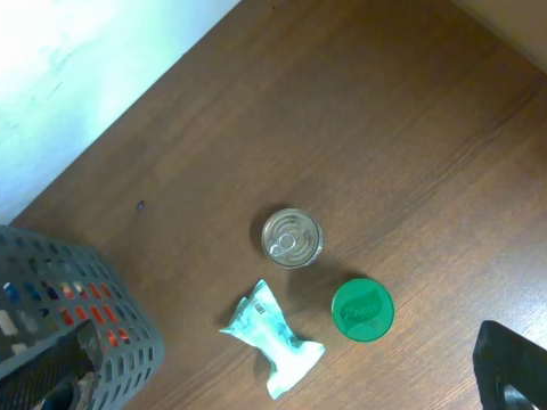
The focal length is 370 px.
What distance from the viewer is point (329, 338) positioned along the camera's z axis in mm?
466

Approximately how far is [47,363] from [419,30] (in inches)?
22.39

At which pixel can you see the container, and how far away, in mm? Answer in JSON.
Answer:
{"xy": [31, 284], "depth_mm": 367}

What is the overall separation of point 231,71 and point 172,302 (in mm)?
356

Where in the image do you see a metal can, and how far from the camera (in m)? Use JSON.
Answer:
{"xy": [292, 237], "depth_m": 0.470}

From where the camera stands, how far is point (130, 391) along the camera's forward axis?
42.5 cm

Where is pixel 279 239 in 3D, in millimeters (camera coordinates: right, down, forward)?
(9, 44, 474)

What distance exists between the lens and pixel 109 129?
2.003 ft

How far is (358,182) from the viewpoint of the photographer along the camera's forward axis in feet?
1.612

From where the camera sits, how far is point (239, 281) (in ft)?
1.672

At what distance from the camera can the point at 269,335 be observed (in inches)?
17.47

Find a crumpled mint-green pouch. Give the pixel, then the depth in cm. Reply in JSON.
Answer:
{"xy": [274, 339], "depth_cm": 44.0}

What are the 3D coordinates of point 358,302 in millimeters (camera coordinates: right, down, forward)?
(90, 103, 387)

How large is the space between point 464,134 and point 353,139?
0.142 m

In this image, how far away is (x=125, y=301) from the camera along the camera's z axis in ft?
1.658

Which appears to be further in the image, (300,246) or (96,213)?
(96,213)

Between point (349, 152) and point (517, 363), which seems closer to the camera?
point (517, 363)

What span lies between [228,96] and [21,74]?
26.1 centimetres

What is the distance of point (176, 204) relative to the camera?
556 millimetres

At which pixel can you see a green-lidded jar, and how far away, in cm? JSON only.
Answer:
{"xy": [362, 308], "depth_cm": 38.4}

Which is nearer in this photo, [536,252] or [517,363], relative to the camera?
[517,363]
